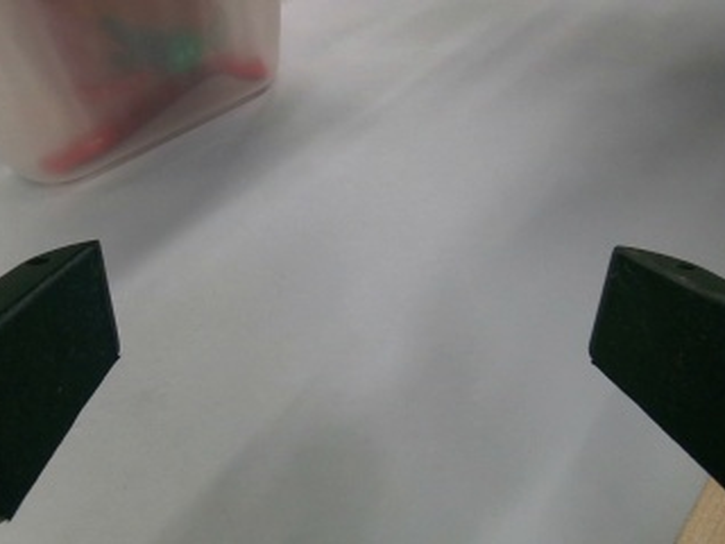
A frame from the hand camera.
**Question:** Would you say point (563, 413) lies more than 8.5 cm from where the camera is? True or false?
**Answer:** True

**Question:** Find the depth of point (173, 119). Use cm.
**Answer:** ~20.5 cm

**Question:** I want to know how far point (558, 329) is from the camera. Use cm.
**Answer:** ~16.3 cm

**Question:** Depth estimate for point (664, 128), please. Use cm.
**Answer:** ~23.3 cm

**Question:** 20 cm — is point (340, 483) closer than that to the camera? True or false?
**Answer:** True

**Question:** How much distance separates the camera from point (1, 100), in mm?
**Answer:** ~155 mm

